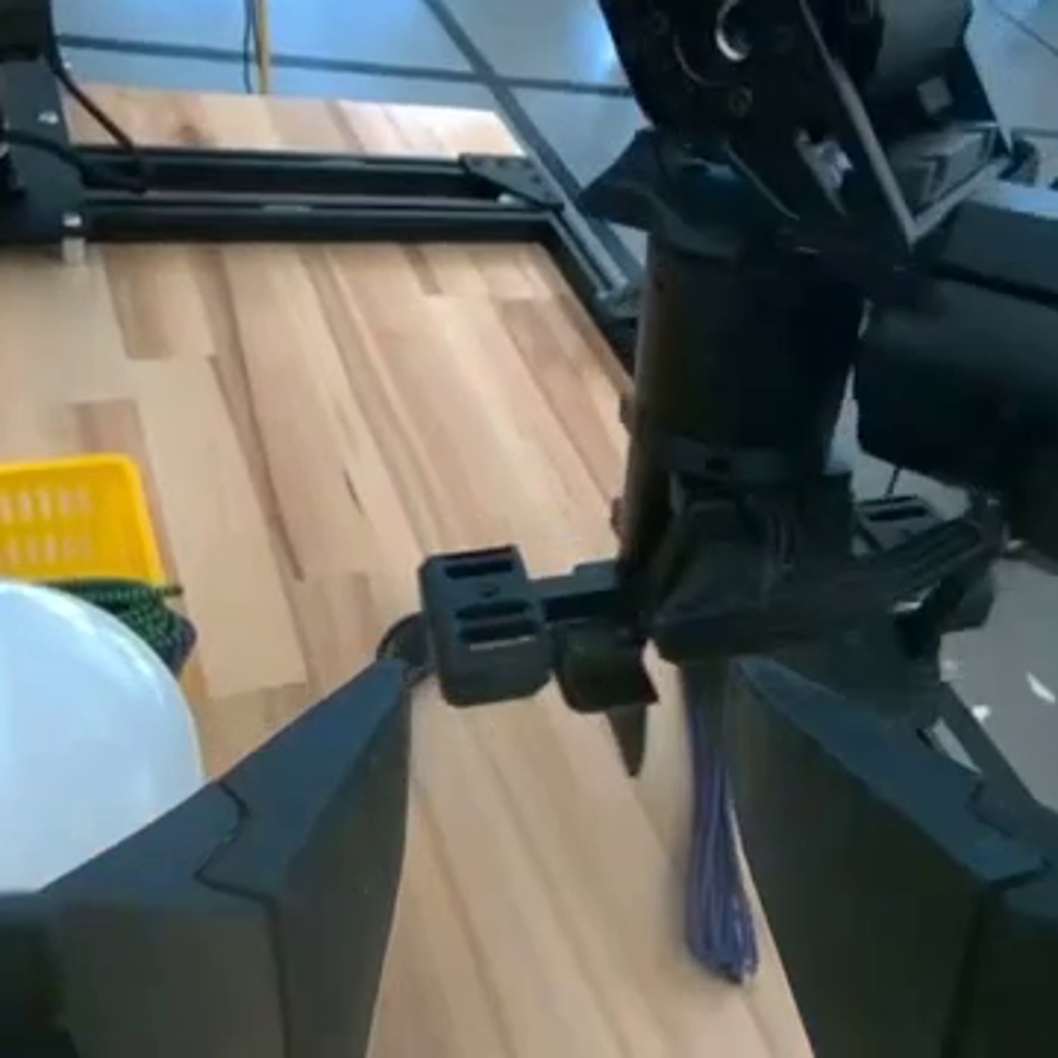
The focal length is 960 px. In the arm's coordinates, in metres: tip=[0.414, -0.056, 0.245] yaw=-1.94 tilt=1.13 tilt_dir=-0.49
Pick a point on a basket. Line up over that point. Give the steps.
Basket: at (13, 518)
Going straight down, the gripper lands: below the picture
Gap right in the picture: about -0.149 m
Gap up in the picture: about 0.196 m
Picture right, in the arm's axes = (cos(yaw), sin(yaw)) = (cos(-1.94), sin(-1.94)) = (-0.361, -0.933)
Picture up, in the arm's axes = (-sin(yaw), cos(yaw)) = (0.933, -0.361)
Move = gap right * picture right + gap up * picture up = -0.149 * (-0.361, -0.933) + 0.196 * (0.933, -0.361) = (0.237, 0.068) m
Goal = tip + move = (0.414, -0.056) + (0.237, 0.068) = (0.651, 0.012) m
Distance to move = sqrt(0.237^2 + 0.068^2) = 0.247 m
Lined up before the move (within 0.02 m)? 0.247 >= 0.02, so no
